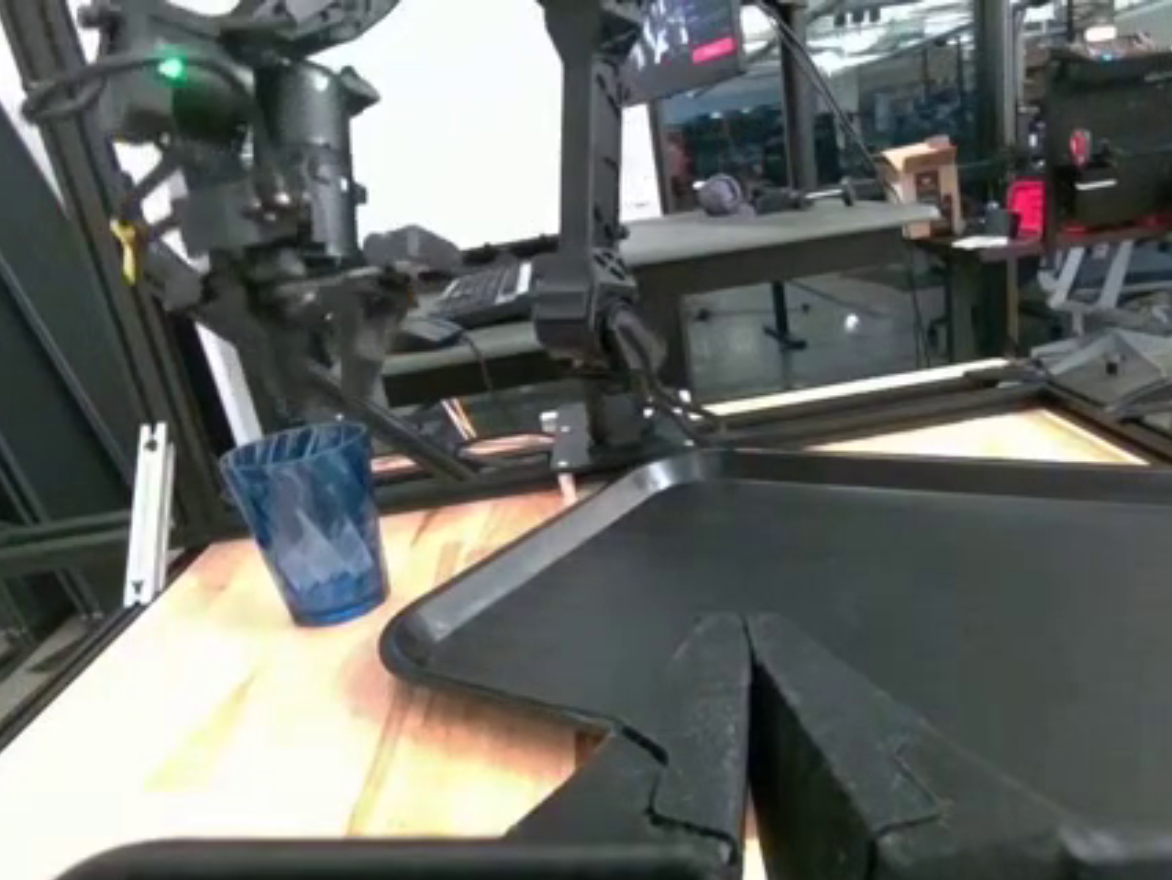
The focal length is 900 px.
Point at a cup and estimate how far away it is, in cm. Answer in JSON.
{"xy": [320, 523], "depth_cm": 54.6}
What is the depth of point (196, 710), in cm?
49.6
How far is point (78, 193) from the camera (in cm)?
64.2
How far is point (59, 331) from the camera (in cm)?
250.2
